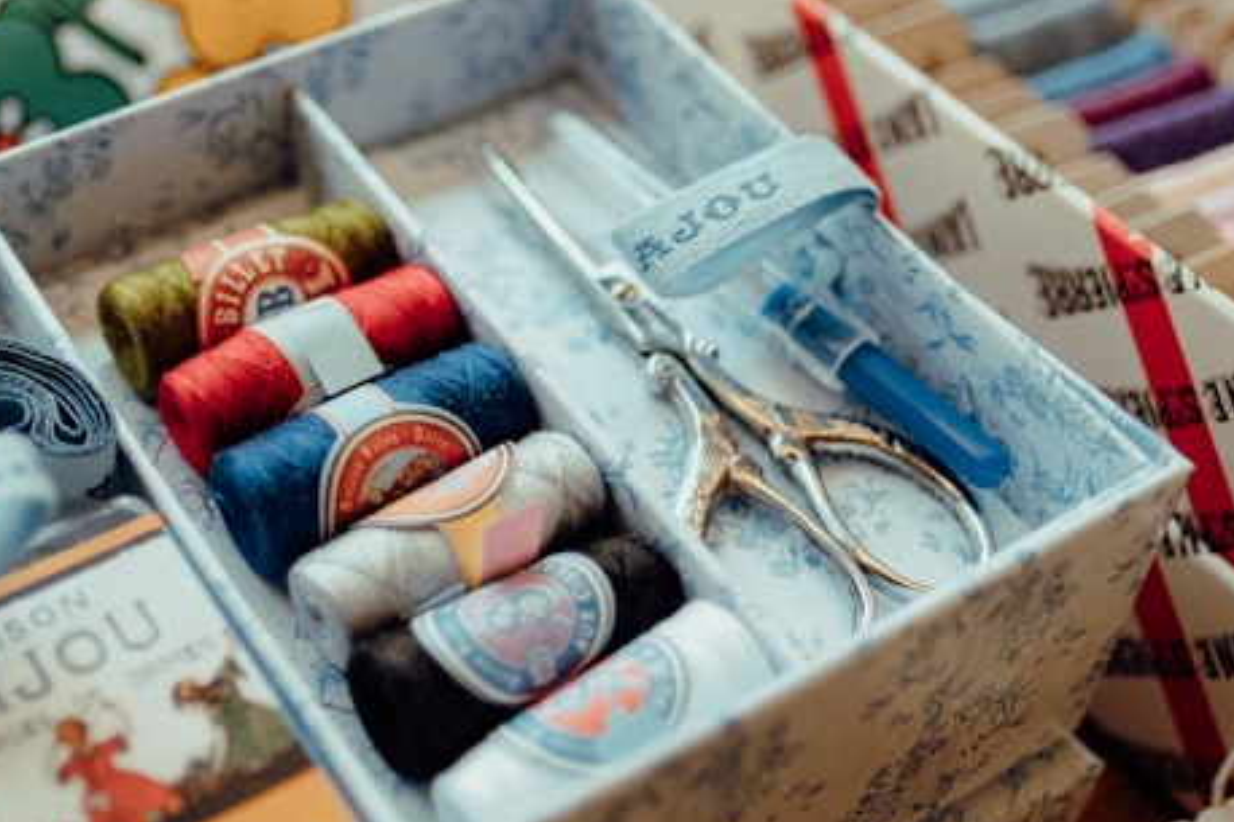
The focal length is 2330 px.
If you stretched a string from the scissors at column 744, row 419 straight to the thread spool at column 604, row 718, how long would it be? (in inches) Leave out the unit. 3.1
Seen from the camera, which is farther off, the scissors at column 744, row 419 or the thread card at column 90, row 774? scissors
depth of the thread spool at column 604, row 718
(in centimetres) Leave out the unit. 33.5
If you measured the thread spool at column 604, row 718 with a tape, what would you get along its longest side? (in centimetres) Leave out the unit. 5.2
